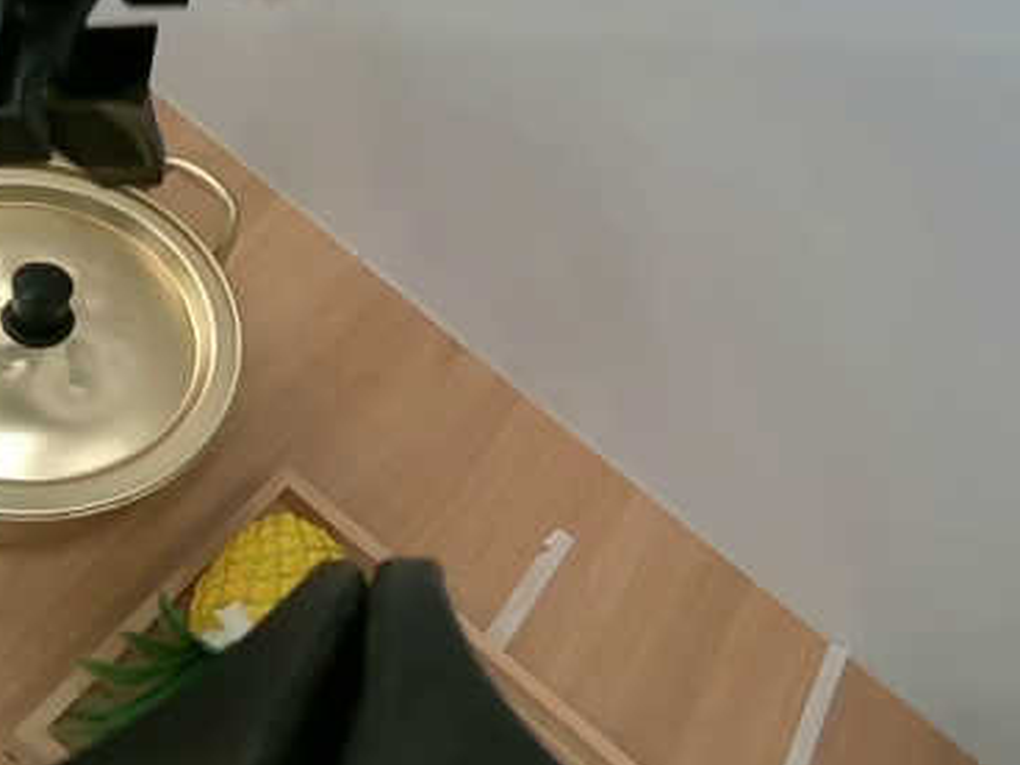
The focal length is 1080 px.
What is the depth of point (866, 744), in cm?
56.5
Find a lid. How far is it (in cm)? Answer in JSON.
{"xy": [12, 333], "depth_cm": 42.1}
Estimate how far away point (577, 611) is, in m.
0.54
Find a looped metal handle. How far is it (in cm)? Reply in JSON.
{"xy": [192, 173], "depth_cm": 49.3}
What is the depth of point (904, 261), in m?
0.45
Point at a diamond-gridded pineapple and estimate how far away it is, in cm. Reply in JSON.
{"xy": [273, 555], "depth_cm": 42.8}
